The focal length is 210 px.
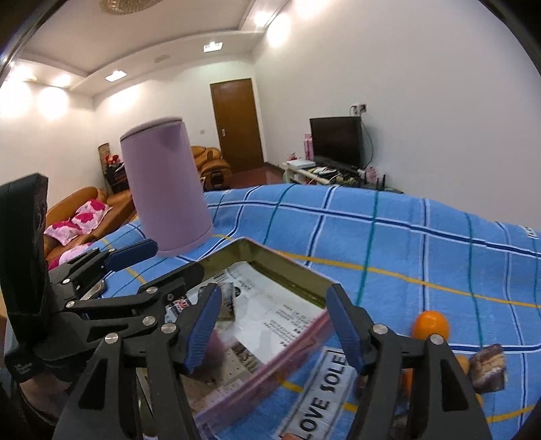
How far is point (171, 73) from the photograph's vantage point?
2.872 metres

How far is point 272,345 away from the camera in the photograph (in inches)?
6.76

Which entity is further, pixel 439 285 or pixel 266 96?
pixel 266 96

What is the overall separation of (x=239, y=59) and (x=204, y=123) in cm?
164.0

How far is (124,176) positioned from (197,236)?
3829mm

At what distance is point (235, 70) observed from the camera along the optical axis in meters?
3.264

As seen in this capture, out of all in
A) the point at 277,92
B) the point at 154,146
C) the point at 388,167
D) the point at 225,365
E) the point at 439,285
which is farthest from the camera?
the point at 277,92

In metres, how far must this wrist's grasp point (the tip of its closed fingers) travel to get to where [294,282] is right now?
0.103

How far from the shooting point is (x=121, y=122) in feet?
9.563

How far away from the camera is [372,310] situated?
18.6 centimetres

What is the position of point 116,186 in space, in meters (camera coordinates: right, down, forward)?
(-2.893, -0.864, 2.978)

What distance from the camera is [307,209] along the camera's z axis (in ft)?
1.043

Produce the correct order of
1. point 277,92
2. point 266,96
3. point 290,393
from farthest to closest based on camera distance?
point 266,96 > point 277,92 > point 290,393

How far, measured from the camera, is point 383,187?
4.266 feet

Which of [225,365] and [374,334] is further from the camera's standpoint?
[225,365]

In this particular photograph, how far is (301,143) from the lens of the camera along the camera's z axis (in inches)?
102.27

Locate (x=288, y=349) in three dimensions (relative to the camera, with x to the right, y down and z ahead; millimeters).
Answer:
(11, 79, 126)

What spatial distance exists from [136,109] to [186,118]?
1150mm

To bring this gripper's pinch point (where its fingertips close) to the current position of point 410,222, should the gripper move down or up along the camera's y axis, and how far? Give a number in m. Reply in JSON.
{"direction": "up", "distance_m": 0.052}

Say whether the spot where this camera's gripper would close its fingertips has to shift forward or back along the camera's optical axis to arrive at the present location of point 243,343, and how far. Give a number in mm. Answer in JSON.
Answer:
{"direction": "forward", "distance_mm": 47}

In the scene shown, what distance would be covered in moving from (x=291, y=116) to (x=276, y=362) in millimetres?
3046

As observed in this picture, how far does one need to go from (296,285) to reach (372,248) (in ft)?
0.370

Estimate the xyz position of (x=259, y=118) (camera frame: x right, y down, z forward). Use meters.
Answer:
(-0.291, -2.388, 3.859)

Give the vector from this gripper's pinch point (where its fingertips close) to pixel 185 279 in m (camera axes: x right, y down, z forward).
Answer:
(-0.062, -0.004, 0.005)

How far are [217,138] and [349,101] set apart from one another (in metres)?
3.020

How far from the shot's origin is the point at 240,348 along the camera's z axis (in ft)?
0.562
